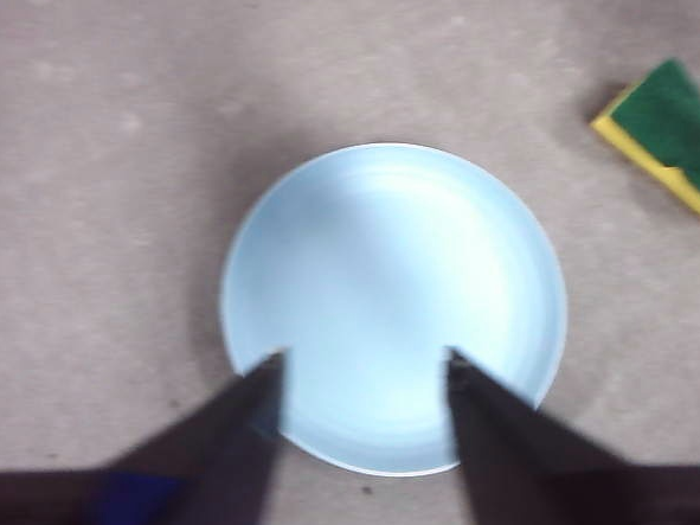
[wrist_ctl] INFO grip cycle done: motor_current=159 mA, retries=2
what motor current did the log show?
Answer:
159 mA
Say the depth of pixel (486, 463). (Unit: centimetres) No need to be exact. Reply in plain English.
Answer:
10 cm or so.
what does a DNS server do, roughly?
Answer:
turns domain names into IP addresses
Camera distance of pixel (698, 275), in centimetres? No need to be exact. Reply in plain English.
Answer:
Around 34 cm.
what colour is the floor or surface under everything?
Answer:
greyish brown
Has the plate located at (393, 308) got more than 60 cm of space between it and the camera? (Y/N)
Answer:
N
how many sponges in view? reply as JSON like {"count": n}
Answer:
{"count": 1}
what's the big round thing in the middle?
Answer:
a plate or shallow dish
